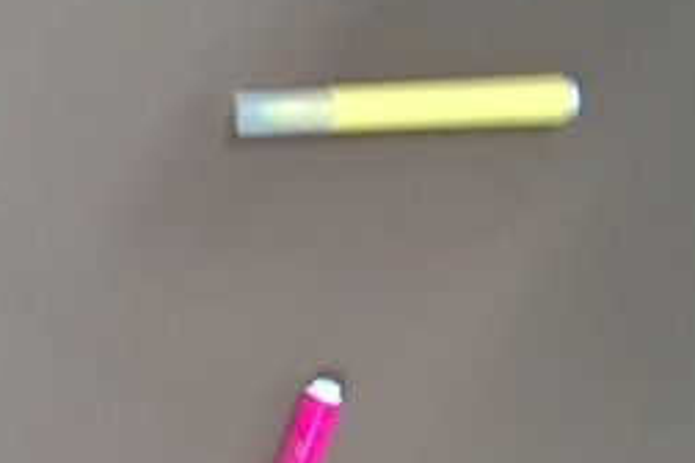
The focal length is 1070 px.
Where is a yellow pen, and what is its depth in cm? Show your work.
Position in the image: (497, 100)
Endpoints: (235, 116), (579, 98)
Span in the image = sqrt((579 - 235)**2 + (116 - 98)**2) = 344 px
Real span ~ 13.2 cm
Depth = focal length * real span / span in the image = 1070 * 13.2 / 344 = 41.1 cm
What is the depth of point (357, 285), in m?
0.418
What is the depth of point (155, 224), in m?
0.400
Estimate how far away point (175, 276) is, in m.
0.406
